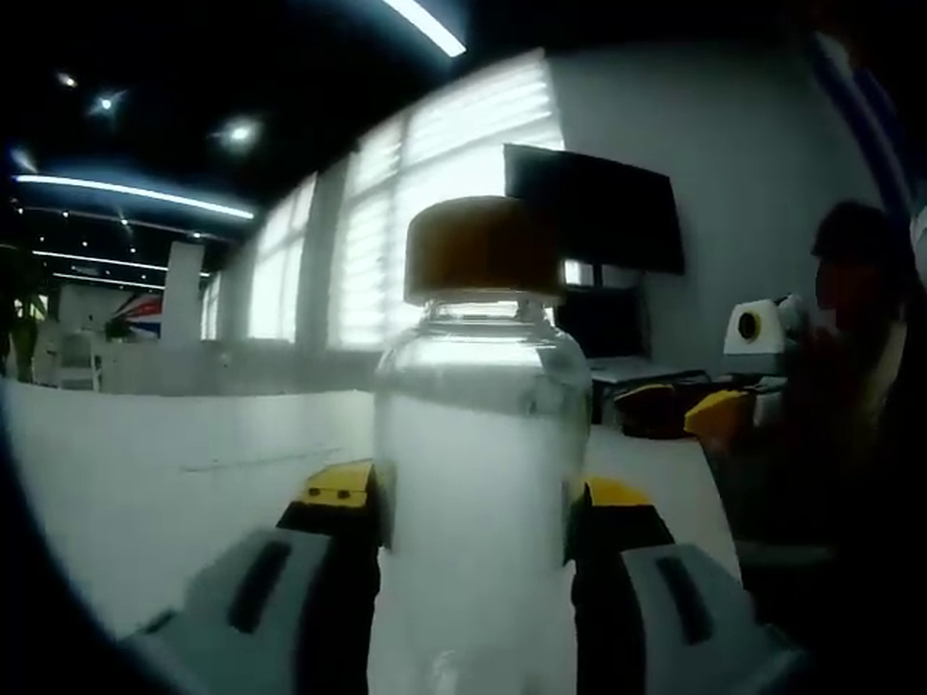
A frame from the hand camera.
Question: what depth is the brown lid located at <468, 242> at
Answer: In this image, the depth of the brown lid located at <468, 242> is roughly 7.4 centimetres.

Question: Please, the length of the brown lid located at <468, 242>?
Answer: The true length of the brown lid located at <468, 242>, not its pixel size, is 4.0 centimetres.

